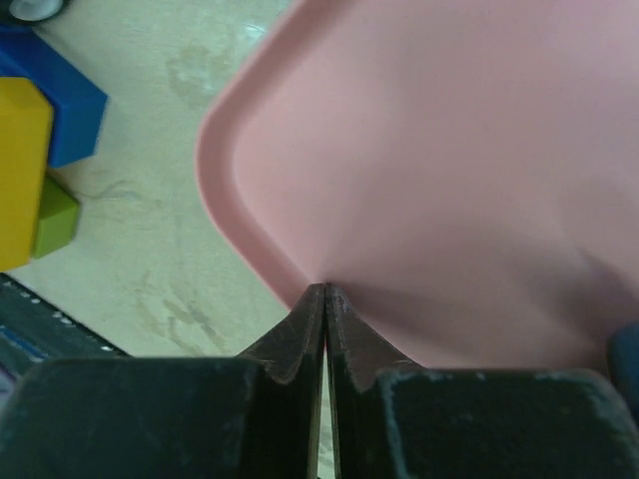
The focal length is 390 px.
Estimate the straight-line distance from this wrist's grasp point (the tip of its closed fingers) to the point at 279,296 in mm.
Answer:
18

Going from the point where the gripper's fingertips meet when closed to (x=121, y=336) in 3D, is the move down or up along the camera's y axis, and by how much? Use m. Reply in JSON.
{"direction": "down", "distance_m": 0.037}

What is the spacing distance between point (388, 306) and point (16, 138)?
14.1 centimetres

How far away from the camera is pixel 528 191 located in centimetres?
10.7

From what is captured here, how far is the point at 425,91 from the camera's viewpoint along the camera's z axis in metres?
0.106

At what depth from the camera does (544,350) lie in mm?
128

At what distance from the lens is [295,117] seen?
124 mm

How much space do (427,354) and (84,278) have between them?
7.55 inches

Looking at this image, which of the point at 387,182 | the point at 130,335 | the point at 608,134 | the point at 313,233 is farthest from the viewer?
the point at 130,335

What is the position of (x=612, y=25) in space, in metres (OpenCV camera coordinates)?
(0.062, -0.048, 0.085)

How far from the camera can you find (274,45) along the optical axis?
0.110 metres

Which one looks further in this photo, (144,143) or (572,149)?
(144,143)

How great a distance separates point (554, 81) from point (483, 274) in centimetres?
5.8

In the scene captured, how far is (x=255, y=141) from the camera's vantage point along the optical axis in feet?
0.439

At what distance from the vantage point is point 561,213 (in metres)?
0.107

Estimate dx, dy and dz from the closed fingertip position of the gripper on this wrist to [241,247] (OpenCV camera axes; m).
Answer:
(-0.032, -0.017, 0.001)

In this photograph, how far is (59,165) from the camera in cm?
15.4

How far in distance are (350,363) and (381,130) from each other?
0.070 meters

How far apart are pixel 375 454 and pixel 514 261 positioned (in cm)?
10.1

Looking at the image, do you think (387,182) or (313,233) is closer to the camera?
(387,182)

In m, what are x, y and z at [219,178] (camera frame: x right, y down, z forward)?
(-0.040, -0.025, 0.143)

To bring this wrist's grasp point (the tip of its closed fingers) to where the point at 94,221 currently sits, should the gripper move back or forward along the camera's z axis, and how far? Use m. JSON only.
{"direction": "forward", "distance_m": 0.042}

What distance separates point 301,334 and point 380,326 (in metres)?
0.064

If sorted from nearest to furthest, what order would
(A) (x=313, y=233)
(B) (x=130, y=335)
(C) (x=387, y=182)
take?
(C) (x=387, y=182) < (A) (x=313, y=233) < (B) (x=130, y=335)

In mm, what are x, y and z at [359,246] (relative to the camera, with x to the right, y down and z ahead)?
(11, 0, 138)

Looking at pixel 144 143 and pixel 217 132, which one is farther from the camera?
pixel 144 143

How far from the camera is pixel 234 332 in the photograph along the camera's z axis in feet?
0.625
